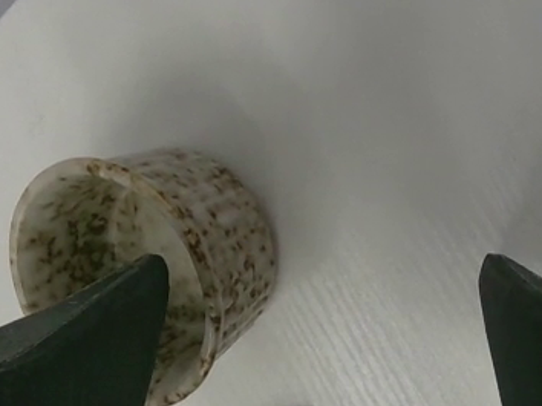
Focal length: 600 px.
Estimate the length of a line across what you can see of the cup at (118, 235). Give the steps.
Physical span ≈ 6.7 cm
Edge pixels: (39, 173), (242, 332)
Span in the image = √((242 - 39)² + (332 - 173)²) = 258 px
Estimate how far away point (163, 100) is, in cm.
18.5
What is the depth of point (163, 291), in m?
0.14
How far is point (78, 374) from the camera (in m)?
0.10
